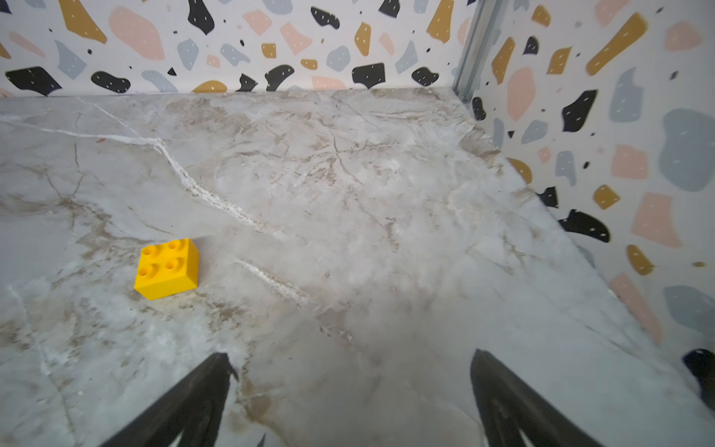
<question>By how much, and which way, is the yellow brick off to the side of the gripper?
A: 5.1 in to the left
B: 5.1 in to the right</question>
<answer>A</answer>
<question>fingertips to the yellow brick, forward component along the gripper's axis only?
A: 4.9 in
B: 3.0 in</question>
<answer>B</answer>
